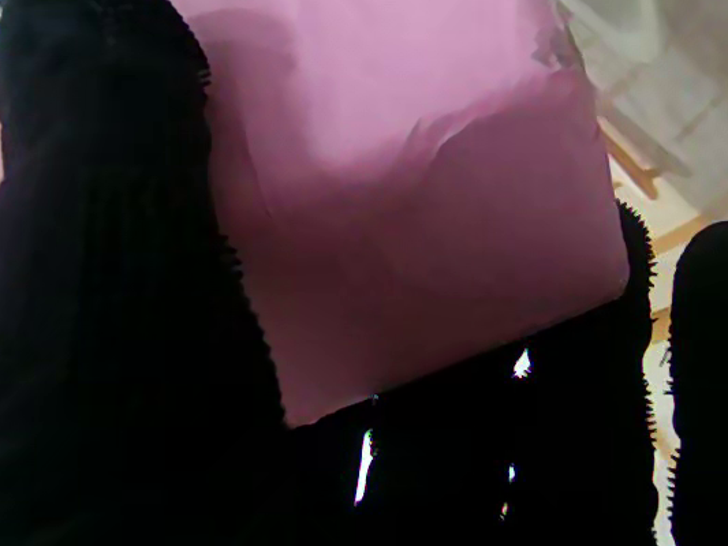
Question: Could you estimate how far the spot at x=693, y=64 is from the camera?
Answer: 32.0 cm.

Question: How much more remote from the camera is the spot at x=660, y=180 than the spot at x=29, y=175?
Answer: 41.6 cm.

Question: If I'm looking through this camera, how far away is the spot at x=355, y=257?
Answer: 9.1 cm.

